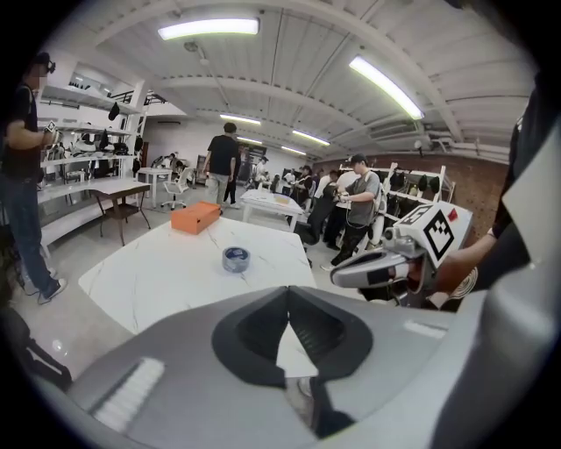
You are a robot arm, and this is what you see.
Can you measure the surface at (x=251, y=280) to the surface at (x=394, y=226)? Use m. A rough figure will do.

0.4 metres

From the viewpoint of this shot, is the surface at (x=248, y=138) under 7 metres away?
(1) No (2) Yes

2

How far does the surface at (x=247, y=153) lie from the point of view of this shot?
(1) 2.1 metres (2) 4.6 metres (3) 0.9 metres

2

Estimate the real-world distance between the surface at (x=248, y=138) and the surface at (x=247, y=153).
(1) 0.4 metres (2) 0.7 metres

2

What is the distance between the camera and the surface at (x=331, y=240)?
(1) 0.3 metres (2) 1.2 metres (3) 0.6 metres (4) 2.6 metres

4

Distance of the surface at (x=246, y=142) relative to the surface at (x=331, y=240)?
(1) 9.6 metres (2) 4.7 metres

2

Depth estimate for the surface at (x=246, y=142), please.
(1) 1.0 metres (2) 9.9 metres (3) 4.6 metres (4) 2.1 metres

3

